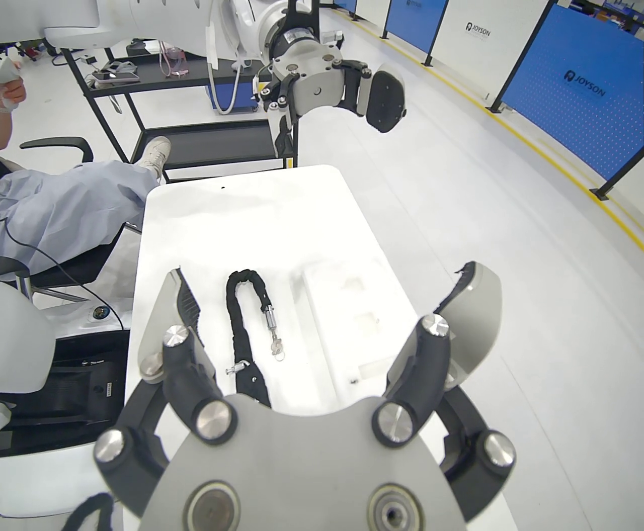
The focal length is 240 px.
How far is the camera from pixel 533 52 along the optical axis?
1858 mm

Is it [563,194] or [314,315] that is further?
[563,194]

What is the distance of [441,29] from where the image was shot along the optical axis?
2.564 metres

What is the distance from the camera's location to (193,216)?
65.5cm

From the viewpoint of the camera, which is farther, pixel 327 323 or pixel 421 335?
pixel 327 323

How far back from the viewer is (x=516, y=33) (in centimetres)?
190.8

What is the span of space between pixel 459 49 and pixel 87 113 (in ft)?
12.757

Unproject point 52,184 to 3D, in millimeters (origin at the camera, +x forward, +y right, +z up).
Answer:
(583, -684, 190)

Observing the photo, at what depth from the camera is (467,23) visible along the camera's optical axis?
2.283 metres

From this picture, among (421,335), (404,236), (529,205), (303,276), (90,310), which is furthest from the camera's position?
(529,205)

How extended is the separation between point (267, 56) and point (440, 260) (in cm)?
135.8

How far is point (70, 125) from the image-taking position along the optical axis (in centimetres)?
194.2

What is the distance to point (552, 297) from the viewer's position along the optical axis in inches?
50.44

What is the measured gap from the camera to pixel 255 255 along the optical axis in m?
0.602

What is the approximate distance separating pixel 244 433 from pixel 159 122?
251.1 centimetres

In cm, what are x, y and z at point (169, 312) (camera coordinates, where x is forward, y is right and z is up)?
(9.6, -5.8, -2.2)

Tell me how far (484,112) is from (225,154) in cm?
283.0

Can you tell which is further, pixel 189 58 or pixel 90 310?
pixel 189 58

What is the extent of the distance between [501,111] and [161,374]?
3.459 m

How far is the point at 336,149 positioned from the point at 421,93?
1572mm

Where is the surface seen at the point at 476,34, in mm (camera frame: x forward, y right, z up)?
(2249, 1689, 2310)

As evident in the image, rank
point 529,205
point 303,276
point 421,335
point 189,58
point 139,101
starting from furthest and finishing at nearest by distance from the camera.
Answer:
1. point 139,101
2. point 529,205
3. point 189,58
4. point 303,276
5. point 421,335

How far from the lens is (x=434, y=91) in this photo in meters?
2.615
